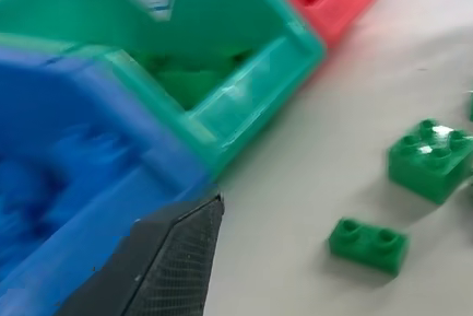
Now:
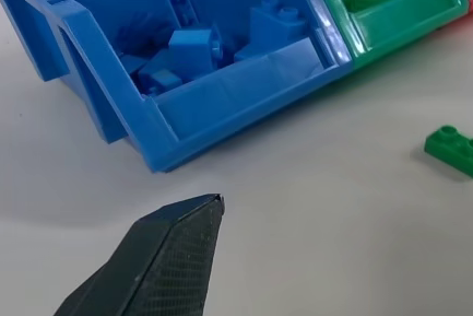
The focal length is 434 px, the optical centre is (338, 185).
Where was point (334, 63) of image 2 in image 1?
[186, 186]
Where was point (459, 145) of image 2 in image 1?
[368, 243]
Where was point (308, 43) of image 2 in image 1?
[142, 174]
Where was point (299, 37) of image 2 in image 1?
[128, 170]
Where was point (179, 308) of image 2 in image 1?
on the gripper
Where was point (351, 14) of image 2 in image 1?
[191, 113]
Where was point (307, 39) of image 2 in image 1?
[139, 170]
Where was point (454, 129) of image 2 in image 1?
[357, 221]
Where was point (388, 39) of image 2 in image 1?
[245, 124]
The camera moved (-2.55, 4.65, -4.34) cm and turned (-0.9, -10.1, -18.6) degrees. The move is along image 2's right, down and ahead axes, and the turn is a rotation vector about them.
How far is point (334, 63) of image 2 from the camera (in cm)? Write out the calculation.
Same point in image 1: (186, 186)
Lens distortion: small
Without the rotation = (186, 186) rotated by (0.9, 10.1, 18.6) degrees = (275, 145)
Shift in y = 145 - 63 = 82 px
Pixels from centre = 145 - 185 = -40 px
Depth = (focal length · move down - pixels from centre · move ahead) / shift = (434 · 4.65 - (-40) · (-4.34)) / 82 = (2018.1 - 173.6) / 82 = 1844.5 / 82 = 22.5 cm
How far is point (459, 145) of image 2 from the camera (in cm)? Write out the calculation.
Same point in image 1: (368, 243)
Lens distortion: small
Without the rotation = (368, 243) rotated by (0.9, 10.1, 18.6) degrees = (425, 257)
Shift in y = 257 - 145 = 112 px
Pixels from centre = 257 - 185 = 72 px
Depth = (focal length · move down - pixels from centre · move ahead) / shift = (434 · 4.65 - 72 · (-4.34)) / 112 = (2018.1 - (-312.48)) / 112 = 2330.58 / 112 = 20.8 cm
